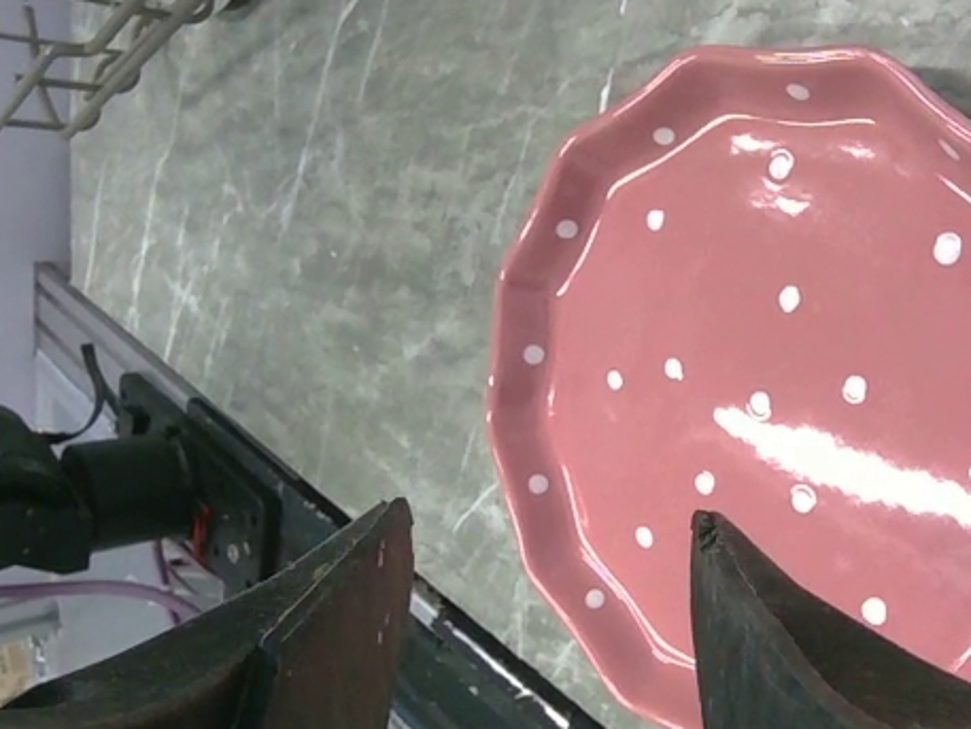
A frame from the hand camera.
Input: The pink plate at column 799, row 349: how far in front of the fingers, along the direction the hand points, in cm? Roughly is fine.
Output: 9 cm
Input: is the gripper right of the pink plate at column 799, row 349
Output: Nope
